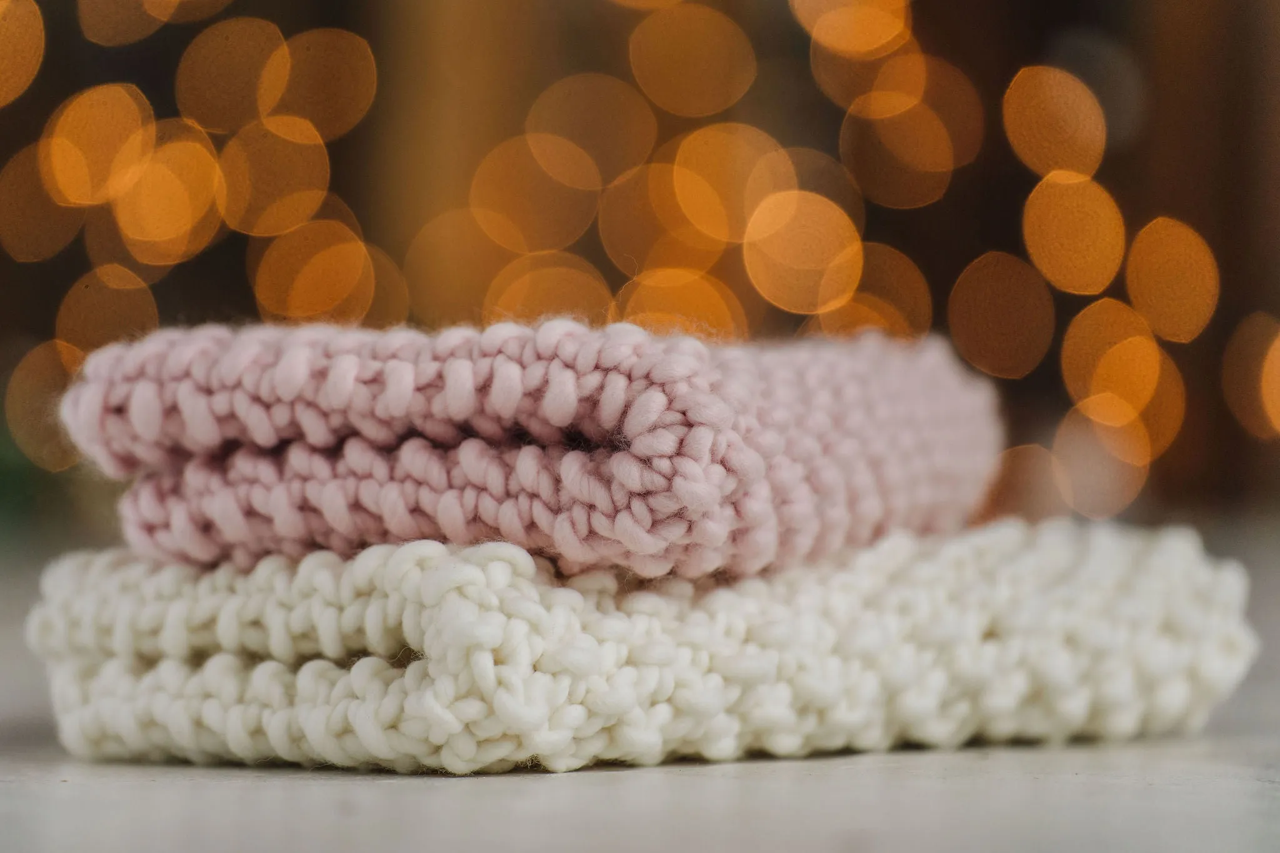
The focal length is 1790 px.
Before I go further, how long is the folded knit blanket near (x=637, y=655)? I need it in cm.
27.2 centimetres
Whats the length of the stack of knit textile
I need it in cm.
26.8 centimetres
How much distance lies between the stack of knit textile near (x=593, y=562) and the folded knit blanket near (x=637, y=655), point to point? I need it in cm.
2.3 centimetres
